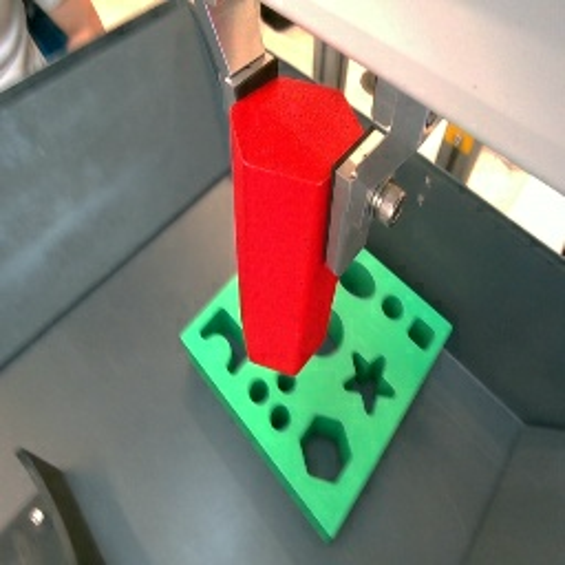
Q: camera to point x=382, y=305 distance pls
Roughly is fine.
A: 44 centimetres.
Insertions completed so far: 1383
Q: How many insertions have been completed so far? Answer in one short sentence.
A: So far, 1383 insertions have been completed.
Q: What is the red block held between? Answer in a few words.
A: Two metal gripper fingers
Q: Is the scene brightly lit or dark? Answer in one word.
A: Bright
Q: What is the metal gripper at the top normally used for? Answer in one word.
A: Grasping
Q: How far into the scene is point x=303, y=261, counting from the camera? Roughly is fine.
A: That's 13 centimetres.
